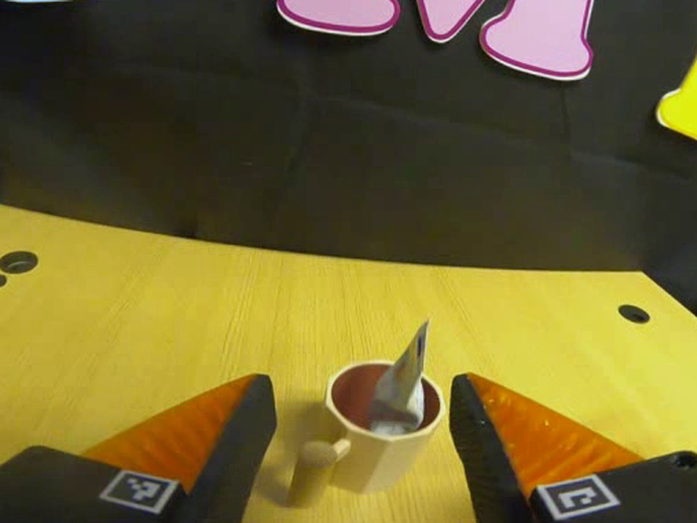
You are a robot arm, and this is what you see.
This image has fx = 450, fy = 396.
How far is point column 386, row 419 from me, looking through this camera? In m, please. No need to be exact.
0.27 metres
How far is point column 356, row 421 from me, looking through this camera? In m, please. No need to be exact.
0.30 metres
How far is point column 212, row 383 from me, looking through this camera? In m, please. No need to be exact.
0.38 metres
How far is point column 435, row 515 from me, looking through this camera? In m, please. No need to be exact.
0.29 metres
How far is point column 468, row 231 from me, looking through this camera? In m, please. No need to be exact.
0.58 metres
